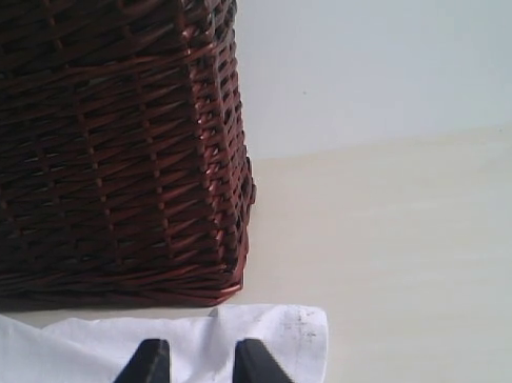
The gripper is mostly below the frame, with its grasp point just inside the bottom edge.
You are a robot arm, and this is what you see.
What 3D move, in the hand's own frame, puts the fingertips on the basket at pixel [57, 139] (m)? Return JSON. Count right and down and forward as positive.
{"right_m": -0.099, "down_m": -0.006, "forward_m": 0.270}
